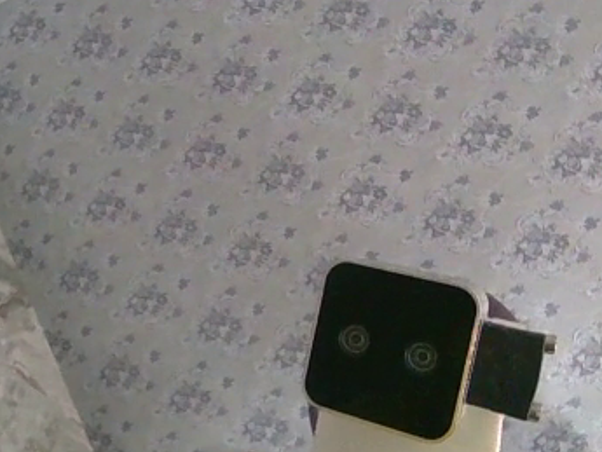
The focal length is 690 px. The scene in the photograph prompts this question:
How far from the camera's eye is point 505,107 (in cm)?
68.2

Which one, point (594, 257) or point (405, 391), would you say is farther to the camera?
point (594, 257)

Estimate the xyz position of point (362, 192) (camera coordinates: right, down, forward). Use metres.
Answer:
(0.059, -0.033, 0.699)

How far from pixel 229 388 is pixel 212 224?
17.3 cm

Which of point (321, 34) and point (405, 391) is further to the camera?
point (321, 34)

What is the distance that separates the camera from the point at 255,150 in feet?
2.346

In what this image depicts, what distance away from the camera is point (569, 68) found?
674 mm

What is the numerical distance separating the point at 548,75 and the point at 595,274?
19.0cm

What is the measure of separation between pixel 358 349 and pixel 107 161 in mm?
630

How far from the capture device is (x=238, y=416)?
0.710 m

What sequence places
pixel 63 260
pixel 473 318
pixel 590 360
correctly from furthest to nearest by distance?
pixel 63 260
pixel 590 360
pixel 473 318

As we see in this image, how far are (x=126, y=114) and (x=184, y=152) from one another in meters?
0.080

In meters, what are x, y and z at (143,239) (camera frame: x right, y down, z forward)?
(-0.171, 0.015, 0.730)

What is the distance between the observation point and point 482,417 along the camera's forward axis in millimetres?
162

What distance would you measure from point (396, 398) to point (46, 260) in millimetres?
665

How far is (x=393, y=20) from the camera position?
69.9cm

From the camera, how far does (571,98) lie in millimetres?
673

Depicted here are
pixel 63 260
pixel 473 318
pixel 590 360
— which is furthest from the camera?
pixel 63 260

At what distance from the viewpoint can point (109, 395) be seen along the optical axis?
73.4 centimetres

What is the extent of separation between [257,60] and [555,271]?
35.8cm

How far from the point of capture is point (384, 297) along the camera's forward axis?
161 millimetres

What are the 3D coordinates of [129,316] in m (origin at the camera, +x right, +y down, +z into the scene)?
(-0.187, 0.099, 0.730)
